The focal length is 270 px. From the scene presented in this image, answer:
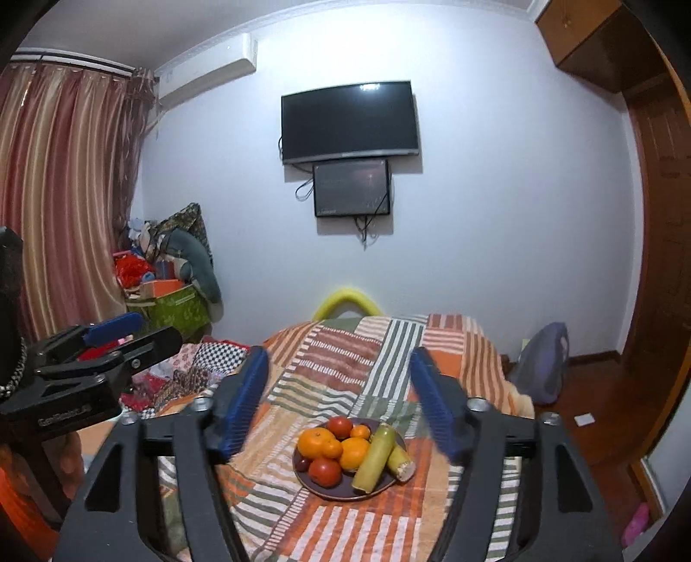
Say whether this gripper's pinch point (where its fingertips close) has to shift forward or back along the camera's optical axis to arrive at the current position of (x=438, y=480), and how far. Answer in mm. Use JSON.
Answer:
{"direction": "forward", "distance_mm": 178}

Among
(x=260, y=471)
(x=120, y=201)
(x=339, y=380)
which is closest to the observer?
(x=260, y=471)

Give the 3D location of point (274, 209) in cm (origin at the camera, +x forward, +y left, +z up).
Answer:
(148.4, 36.6, 45.0)

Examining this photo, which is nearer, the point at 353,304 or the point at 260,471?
the point at 260,471

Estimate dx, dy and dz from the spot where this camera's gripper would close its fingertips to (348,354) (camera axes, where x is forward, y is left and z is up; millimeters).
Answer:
(544, -27, -137)

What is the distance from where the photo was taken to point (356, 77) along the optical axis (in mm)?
1177

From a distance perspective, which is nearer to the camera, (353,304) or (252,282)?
(353,304)

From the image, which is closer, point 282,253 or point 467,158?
point 467,158

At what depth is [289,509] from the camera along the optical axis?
28.6 cm

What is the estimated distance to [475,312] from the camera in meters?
1.378

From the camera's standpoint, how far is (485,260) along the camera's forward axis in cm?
129.5

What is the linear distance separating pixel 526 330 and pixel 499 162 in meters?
0.999

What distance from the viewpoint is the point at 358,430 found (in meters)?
0.427

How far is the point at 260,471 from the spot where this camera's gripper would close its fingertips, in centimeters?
38.7

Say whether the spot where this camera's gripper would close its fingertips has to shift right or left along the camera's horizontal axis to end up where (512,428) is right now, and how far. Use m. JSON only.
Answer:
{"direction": "right", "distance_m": 0.058}

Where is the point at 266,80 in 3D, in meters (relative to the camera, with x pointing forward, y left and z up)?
(1.279, 0.450, 1.302)

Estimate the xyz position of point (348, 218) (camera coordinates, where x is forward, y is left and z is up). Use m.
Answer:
(1.407, -0.056, 0.367)

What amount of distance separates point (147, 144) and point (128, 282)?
3.944 feet

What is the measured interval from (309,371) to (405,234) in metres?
0.979

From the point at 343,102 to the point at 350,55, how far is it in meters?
0.389

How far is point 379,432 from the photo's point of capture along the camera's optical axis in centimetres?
36.3

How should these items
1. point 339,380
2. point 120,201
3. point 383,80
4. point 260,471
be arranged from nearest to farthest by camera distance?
1. point 260,471
2. point 339,380
3. point 383,80
4. point 120,201

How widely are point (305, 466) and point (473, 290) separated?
4.270ft

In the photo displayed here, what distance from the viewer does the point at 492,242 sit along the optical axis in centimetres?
126.1

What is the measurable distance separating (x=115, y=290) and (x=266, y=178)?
1247mm

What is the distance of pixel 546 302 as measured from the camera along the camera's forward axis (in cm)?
125.4

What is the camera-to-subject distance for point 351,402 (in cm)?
54.9
